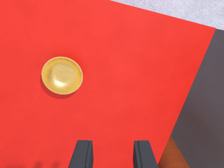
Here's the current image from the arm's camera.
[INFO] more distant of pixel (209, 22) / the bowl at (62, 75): pixel (209, 22)
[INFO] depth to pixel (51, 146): 474 mm
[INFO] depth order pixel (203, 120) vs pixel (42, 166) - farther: pixel (203, 120)
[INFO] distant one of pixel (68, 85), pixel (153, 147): pixel (153, 147)
